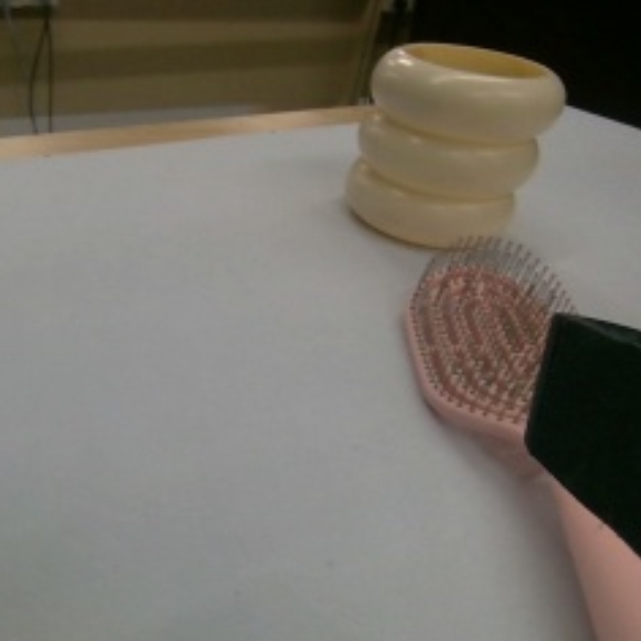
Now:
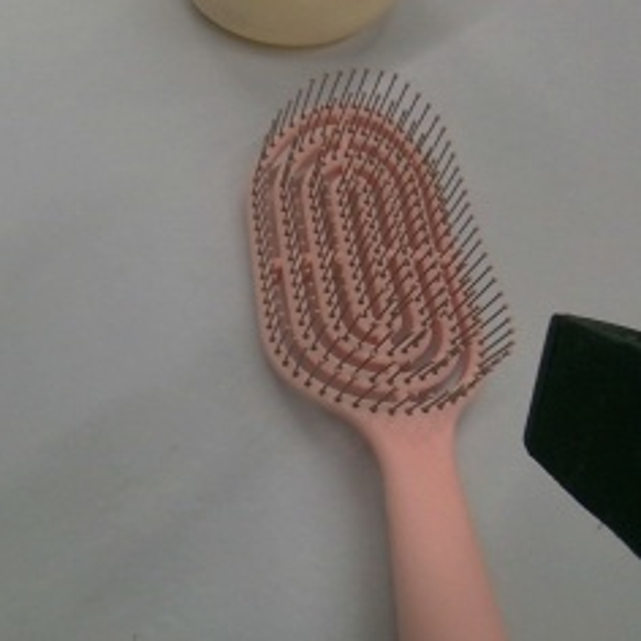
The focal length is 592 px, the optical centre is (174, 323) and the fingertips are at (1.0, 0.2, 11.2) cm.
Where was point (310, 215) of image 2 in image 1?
[458, 324]
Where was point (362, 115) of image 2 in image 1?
[491, 274]
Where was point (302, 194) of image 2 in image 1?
[451, 312]
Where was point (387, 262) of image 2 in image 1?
[521, 357]
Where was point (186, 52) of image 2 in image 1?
[352, 236]
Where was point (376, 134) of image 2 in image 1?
[503, 287]
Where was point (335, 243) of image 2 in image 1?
[479, 341]
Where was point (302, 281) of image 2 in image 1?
[457, 358]
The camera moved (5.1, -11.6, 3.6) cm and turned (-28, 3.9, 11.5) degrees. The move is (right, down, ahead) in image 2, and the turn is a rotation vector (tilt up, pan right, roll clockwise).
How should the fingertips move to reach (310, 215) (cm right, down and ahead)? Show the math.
Match in image 1: (458, 324)
Lens distortion: small
With the camera's turn undone = (458, 324) rotated by (28, -3.9, -11.5) degrees = (411, -48)
Shift in y = -48 - 215 = -263 px
Pixels from centre = -48 - 323 = -371 px
Depth = (focal length * move down - pixels from centre * move ahead) / shift = (592 * (-11.6) - (-371) * 3.6) / (-263) = (-6867.2 - (-1335.6)) / (-263) = -5531.6 / (-263) = 21.0 cm
Right of the camera = (x - centre x) * depth / focal length = (310 - 174) * 21.0 / 592 = 4.8 cm
Down from the camera = (y - centre y) * depth / focal length = (215 - 323) * 21.0 / 592 = -3.8 cm
Offset = (right, down, depth) - fingertips = (4.8, -3.8, 21.0) - (1.0, 0.2, 11.2) = (3.8, -4.0, 9.8) cm
Would closing now pinch that exact spot? no
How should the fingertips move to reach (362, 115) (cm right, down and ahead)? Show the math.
Match in image 1: (491, 274)
Lens distortion: small
With the camera's turn undone = (491, 274) rotated by (28, -3.9, -11.5) degrees = (450, -123)
Shift in y = -123 - 115 = -238 px
Pixels from centre = -123 - 323 = -446 px
Depth = (focal length * move down - pixels from centre * move ahead) / shift = (592 * (-11.6) - (-446) * 3.6) / (-238) = (-6867.2 - (-1605.6)) / (-238) = -5261.6 / (-238) = 22.1 cm
Right of the camera = (x - centre x) * depth / focal length = (362 - 174) * 22.1 / 592 = 7.0 cm
Down from the camera = (y - centre y) * depth / focal length = (115 - 323) * 22.1 / 592 = -7.8 cm
Offset = (right, down, depth) - fingertips = (7.0, -7.8, 22.1) - (1.0, 0.2, 11.2) = (6.0, -8.0, 10.9) cm
Would closing now pinch that exact spot? no
